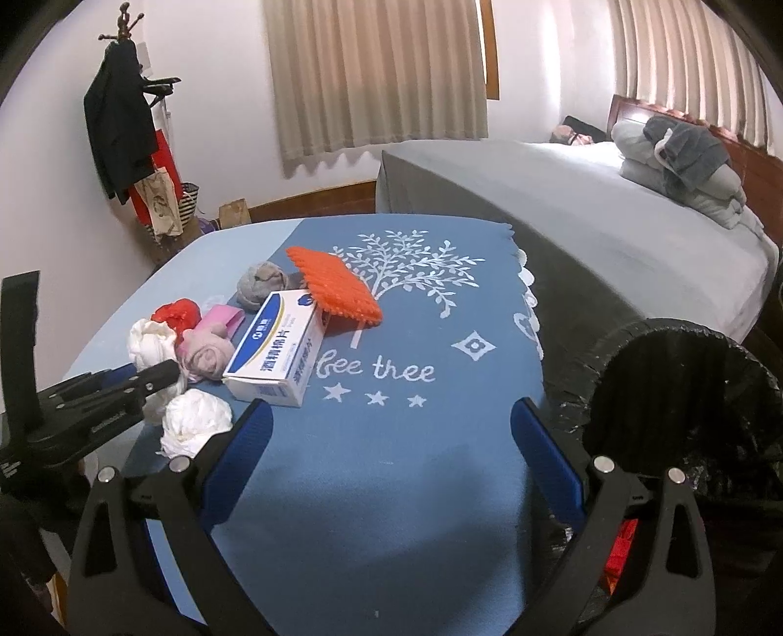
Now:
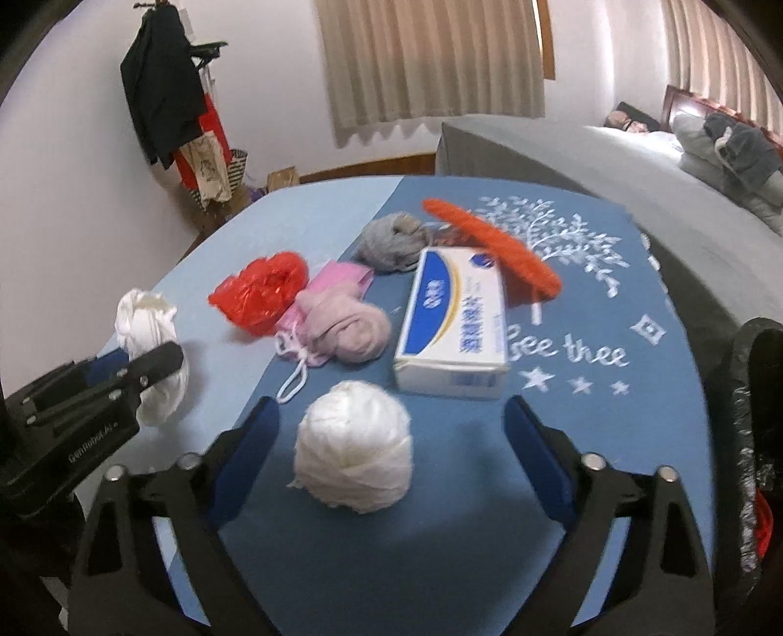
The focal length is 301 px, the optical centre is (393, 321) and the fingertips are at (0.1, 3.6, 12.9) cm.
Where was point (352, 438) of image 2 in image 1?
[183, 422]
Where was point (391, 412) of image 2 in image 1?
[214, 409]
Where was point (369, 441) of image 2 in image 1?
[193, 425]
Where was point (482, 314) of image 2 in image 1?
[285, 342]
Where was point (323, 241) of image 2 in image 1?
[222, 286]
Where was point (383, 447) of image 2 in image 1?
[204, 430]
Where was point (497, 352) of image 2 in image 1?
[283, 370]
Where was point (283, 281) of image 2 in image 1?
[178, 322]
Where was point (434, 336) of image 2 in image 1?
[249, 359]
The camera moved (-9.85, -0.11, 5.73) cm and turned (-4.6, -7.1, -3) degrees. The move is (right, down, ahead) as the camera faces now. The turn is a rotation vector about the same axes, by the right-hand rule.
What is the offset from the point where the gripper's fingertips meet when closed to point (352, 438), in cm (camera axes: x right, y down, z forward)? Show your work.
Match in image 1: (183, 422)
Lens distortion: too large to triangulate
Estimated depth ≈ 10.8 cm
Right of the camera ≈ -1.6 cm
Down from the camera ≈ 4.5 cm
From the fingertips = (right, down, depth) − fingertips = (-1.6, 4.5, 10.8) − (0.1, 3.6, 12.9) = (-1.7, 0.9, -2.1) cm
If I closed now, would that point be between the fingertips? yes
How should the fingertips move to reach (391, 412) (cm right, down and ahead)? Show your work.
Match in image 1: (214, 409)
Lens distortion: too large to triangulate
Estimated depth ≈ 12.5 cm
Right of the camera = (x − centre x) × depth / focal length = (391 − 393) × 12.5 / 301 = -0.1 cm
Down from the camera = (y − centre y) × depth / focal length = (412 − 321) × 12.5 / 301 = 3.8 cm
From the fingertips = (right, down, depth) − fingertips = (-0.1, 3.8, 12.5) − (0.1, 3.6, 12.9) = (-0.2, 0.2, -0.4) cm
If I closed now, would that point be between the fingertips? yes
